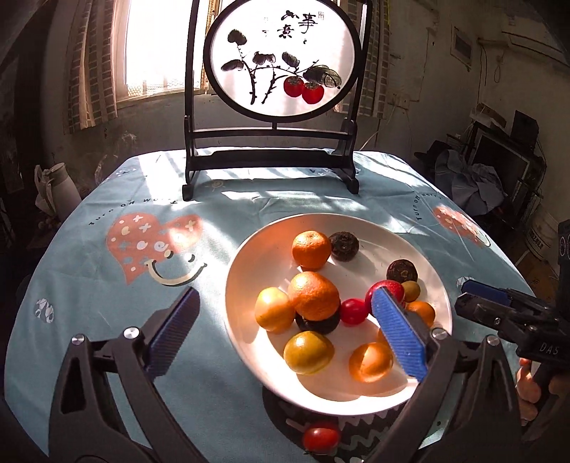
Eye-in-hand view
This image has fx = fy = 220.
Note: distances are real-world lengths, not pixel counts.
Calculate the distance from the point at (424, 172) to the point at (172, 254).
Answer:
1.29 m
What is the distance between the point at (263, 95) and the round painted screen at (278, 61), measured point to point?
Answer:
0.08 m
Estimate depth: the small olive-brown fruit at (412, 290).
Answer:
0.21 m
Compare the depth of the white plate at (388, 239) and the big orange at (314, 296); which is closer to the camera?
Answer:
the big orange
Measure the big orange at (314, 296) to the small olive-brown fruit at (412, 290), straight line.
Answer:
0.13 m
